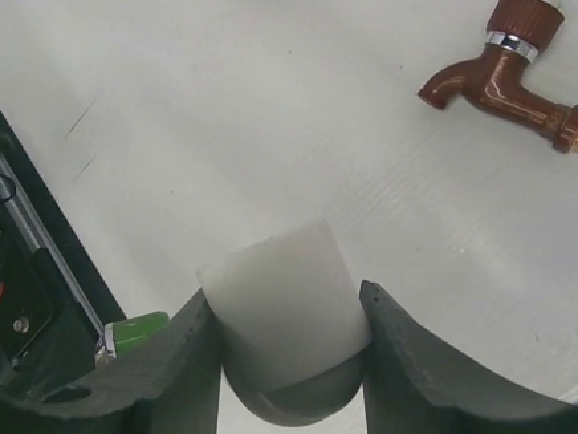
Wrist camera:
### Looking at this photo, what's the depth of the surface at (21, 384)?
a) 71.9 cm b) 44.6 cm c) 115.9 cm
b

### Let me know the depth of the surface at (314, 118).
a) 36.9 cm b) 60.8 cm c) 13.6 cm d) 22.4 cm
a

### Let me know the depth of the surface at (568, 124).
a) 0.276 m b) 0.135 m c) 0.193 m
a

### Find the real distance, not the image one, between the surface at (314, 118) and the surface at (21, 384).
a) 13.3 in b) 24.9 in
a

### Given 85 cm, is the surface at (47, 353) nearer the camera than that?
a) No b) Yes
b

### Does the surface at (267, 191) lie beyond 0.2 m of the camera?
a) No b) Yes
b

